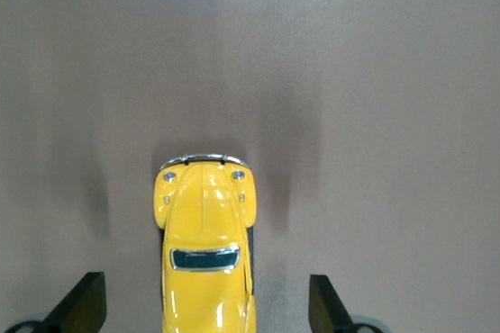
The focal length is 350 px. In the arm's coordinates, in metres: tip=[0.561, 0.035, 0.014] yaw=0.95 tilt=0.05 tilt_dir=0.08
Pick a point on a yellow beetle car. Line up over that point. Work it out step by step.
Yellow beetle car: pixel (204, 192)
Where the gripper would land: (210, 282)
Gap right in the picture ≈ 0.000 m
Gap up in the picture ≈ 0.047 m
Picture right, in the arm's axes = (cos(yaw), sin(yaw)) = (cos(0.95), sin(0.95)) = (0.582, 0.813)
Picture up, in the arm's axes = (-sin(yaw), cos(yaw)) = (-0.813, 0.582)
Move = gap right × picture right + gap up × picture up = 0.000 × (0.582, 0.813) + 0.047 × (-0.813, 0.582) = (-0.038, 0.027) m
Target = tip + move = (0.561, 0.035) + (-0.038, 0.027) = (0.523, 0.062) m
Length of the move = √((-0.038)² + 0.027²) = 0.047 m
Lined up already (within 0.02 m)? 0.047 ≥ 0.02, so no
